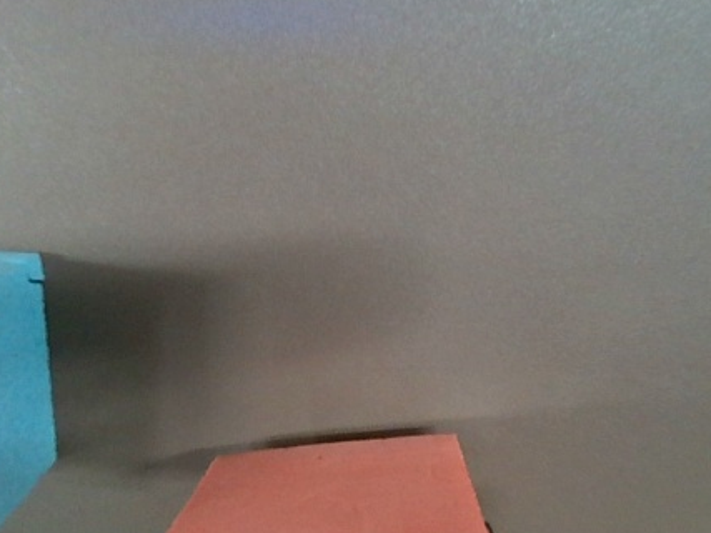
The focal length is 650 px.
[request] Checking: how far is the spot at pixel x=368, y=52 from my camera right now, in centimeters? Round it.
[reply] 15cm
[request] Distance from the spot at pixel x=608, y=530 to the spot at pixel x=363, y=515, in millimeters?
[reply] 99mm
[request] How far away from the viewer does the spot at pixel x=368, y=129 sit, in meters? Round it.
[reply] 0.16m
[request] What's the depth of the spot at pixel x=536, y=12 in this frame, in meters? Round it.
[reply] 0.15m
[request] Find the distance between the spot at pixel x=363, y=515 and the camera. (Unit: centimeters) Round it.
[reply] 12cm
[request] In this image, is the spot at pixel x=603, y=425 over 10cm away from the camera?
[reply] Yes
